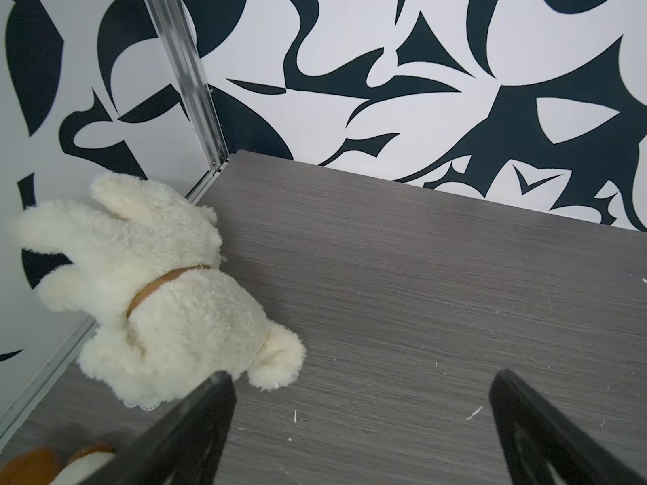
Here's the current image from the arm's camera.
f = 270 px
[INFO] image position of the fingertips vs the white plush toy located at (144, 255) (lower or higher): lower
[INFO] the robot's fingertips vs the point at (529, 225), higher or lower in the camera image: lower
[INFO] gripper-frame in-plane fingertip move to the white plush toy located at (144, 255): 0.200 meters left; 0.043 meters down
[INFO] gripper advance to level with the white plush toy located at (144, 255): 0.158 meters
